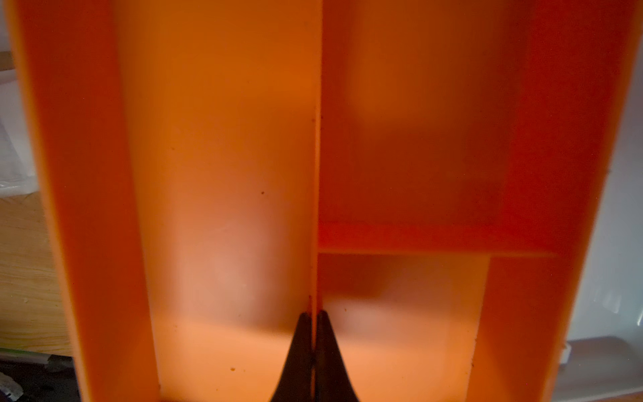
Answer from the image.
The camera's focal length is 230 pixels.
From the viewpoint of this photo, point (375,291) is 11.1 centimeters away.
Between point (292,325) and point (105,193), the one that comes first in depth is point (105,193).
As the crow flies, point (438,321) to point (444,27) is 12.3 centimeters.
The 3D distance between point (375,291) and point (292,325) comes to 4.8 centimeters.
